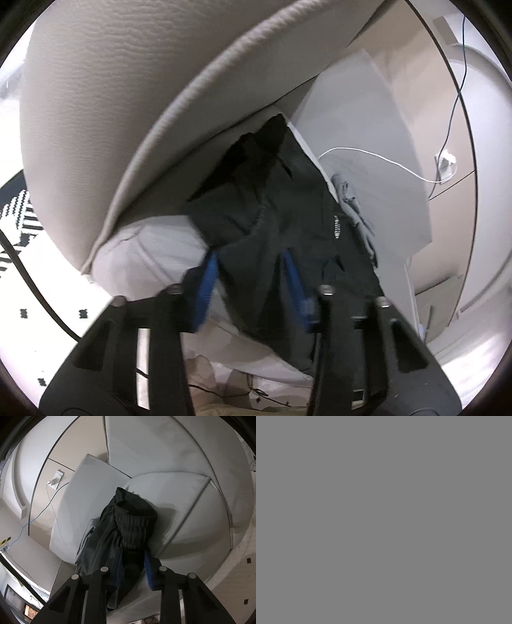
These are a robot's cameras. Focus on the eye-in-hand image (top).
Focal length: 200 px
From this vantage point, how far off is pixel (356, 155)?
62cm.
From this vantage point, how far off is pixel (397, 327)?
5cm.
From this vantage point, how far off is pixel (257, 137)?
29cm.
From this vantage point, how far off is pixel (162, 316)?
6cm.
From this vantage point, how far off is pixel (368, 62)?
44cm.
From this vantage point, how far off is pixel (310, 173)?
35cm.
